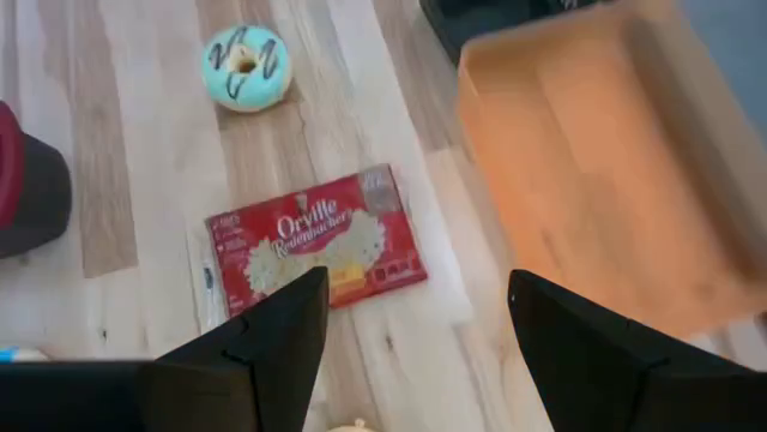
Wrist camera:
(1) What move in the gripper's own frame would carry the fingertips to the donut at pixel x=246, y=60, in meters?
Solution: 0.135 m left; 0.065 m up; 0.283 m forward
